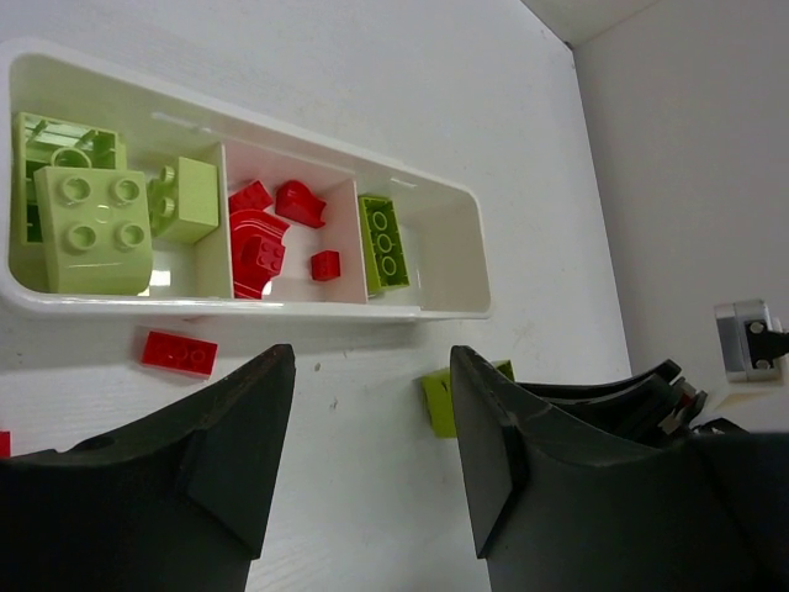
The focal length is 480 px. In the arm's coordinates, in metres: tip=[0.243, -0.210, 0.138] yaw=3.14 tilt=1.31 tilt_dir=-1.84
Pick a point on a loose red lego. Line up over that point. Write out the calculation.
Loose red lego: at (178, 354)
Where the gripper would land: (194, 396)
Error right in the picture ≈ -0.015 m
Error up in the picture ≈ 0.017 m
Picture right, in the arm's axes = (cos(yaw), sin(yaw)) = (cos(3.14), sin(3.14)) = (-1.000, 0.002)
Picture up, in the arm's axes = (-sin(yaw), cos(yaw)) = (-0.002, -1.000)
Move = error right × picture right + error up × picture up = -0.015 × (-1.000, 0.002) + 0.017 × (-0.002, -1.000) = (0.015, -0.017) m
Goal = tip + move = (0.243, -0.210) + (0.015, -0.017) = (0.258, -0.227) m
Distance to move = √(0.015² + (-0.017)²) = 0.023 m
Lined up before the move (within 0.02 m)? 0.023 ≥ 0.02, so no
